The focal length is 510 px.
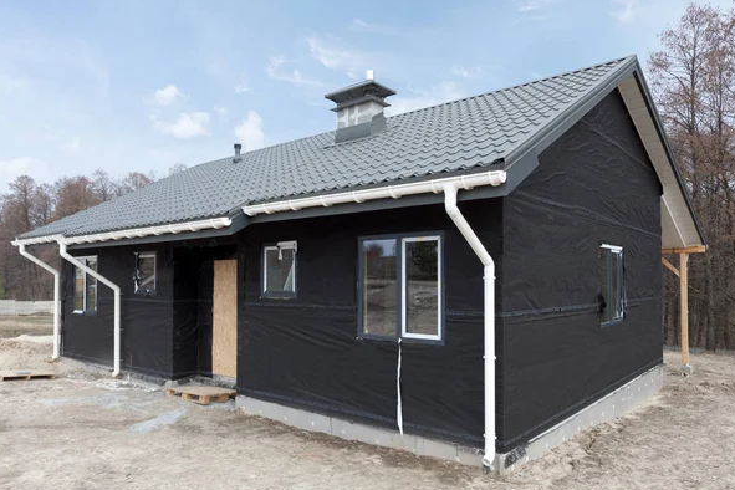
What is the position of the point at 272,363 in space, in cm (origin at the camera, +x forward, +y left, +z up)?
(645, 121, -152)

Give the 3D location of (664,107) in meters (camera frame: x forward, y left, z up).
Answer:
(16.97, -9.99, 4.62)

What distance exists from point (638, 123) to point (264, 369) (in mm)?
6813

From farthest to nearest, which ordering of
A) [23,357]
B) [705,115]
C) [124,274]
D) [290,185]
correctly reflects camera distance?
[705,115], [23,357], [124,274], [290,185]

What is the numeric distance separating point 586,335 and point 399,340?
2643mm

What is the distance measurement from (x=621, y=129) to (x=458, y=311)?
469 cm

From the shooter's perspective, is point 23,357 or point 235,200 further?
point 23,357

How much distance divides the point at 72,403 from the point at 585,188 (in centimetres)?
784

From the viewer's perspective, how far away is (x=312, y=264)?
6020 millimetres

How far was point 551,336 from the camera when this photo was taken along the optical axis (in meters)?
5.44

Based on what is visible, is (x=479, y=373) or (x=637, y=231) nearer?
(x=479, y=373)

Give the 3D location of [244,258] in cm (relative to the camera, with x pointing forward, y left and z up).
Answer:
(686, 167, -18)

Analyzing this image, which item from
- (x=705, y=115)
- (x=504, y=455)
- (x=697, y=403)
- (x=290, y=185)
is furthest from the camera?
(x=705, y=115)

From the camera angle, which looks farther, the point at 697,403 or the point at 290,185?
the point at 697,403

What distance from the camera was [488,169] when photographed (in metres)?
3.94

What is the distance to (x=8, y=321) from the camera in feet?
84.2

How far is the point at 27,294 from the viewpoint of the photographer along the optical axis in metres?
39.9

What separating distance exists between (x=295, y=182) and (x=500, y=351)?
331cm

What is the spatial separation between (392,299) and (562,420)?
2402 millimetres

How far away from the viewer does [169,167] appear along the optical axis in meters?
41.6

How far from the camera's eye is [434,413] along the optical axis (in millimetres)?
4901

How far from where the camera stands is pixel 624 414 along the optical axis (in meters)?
7.27

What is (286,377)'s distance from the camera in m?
6.29
